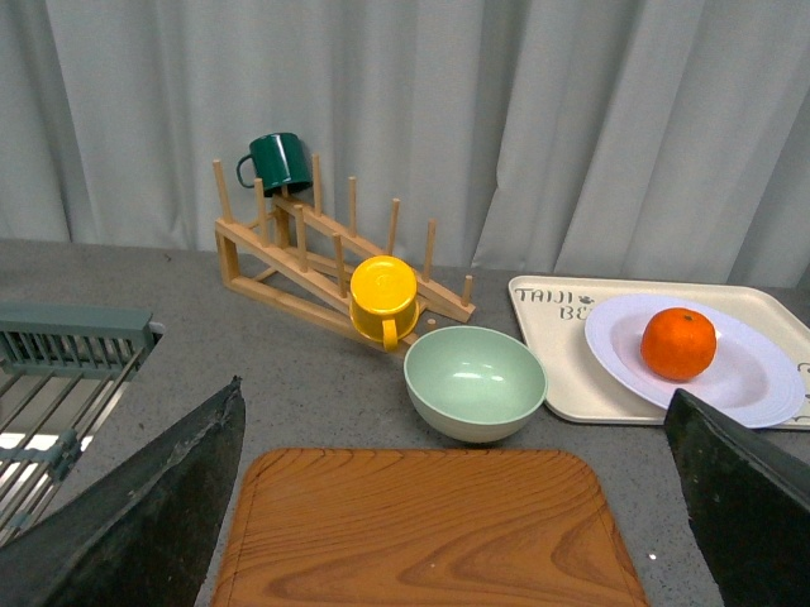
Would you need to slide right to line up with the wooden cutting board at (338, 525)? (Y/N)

N.

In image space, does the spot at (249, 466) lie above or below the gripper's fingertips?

Below.

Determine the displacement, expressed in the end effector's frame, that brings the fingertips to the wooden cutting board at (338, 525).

Left by 6.1 centimeters, down by 27.2 centimeters, forward by 17.5 centimeters.

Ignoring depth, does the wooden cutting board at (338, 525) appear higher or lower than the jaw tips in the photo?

Lower.

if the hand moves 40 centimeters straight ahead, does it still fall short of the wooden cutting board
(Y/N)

N.

